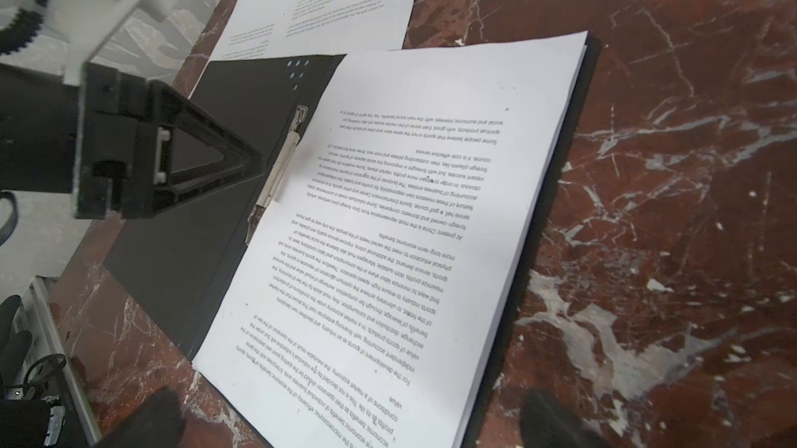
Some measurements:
Prompt: What is the remaining forward travel for the fingers to reach the sheet at (350,337)?
Response: 10.9 centimetres

Prompt: What lateral correction lines the TCP up with the black folder at (175,256)?
Response: 18.0 centimetres left

Prompt: How far to the left or right of where the gripper is pointing is the sheet at (350,337)?
Response: 0.5 centimetres right

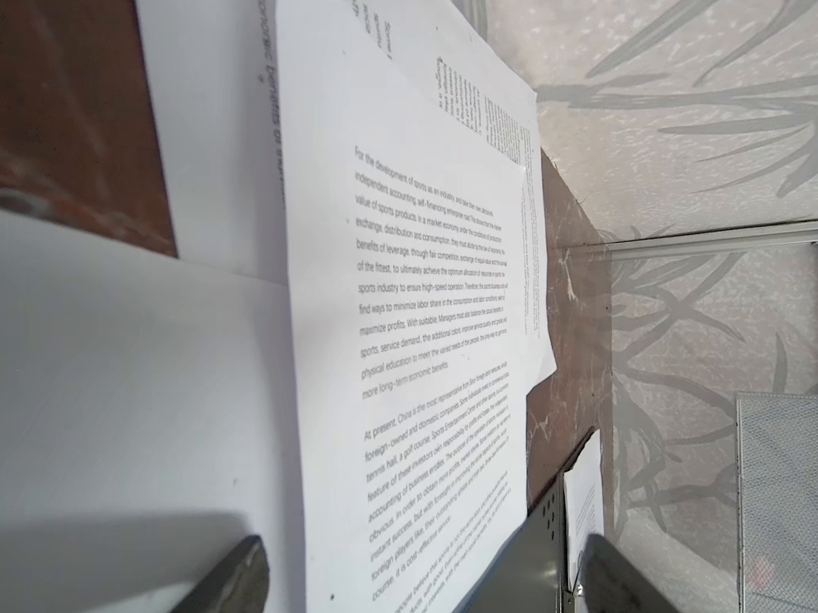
Prompt: What is the remaining forward travel for the fingers to reach the sheet at (403,230)?
Response: 8.7 centimetres

Prompt: What lateral correction lines the TCP up with the sheet at (403,230)?
Response: 0.5 centimetres left

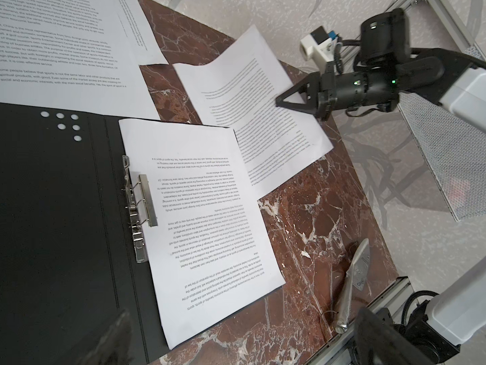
Prompt: What is the remaining forward travel for the fingers to reach the sheet at (213,263)?
Response: 19.9 centimetres

Prompt: What lateral correction lines the TCP up with the black folder at (31,269)?
Response: 20.6 centimetres left

